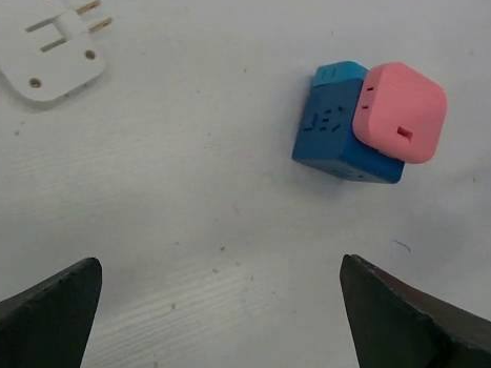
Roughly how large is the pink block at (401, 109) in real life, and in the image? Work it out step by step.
True size ≈ 5.8 cm
Opposite edges: (387, 154), (415, 71)
Size in pixels = √((415 - 387)² + (154 - 71)²) = 88 px
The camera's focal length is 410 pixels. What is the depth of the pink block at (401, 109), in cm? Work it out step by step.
Depth = focal length × true size / size in pixels = 410 × 5.8 / 88 = 27.0 cm
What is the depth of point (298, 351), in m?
0.304
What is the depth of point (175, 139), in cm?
27.6
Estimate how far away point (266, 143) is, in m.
0.311
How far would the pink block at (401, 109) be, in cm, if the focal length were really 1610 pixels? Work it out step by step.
Depth = focal length × true size / size in pixels = 1610 × 5.8 / 88 = 106.1 cm
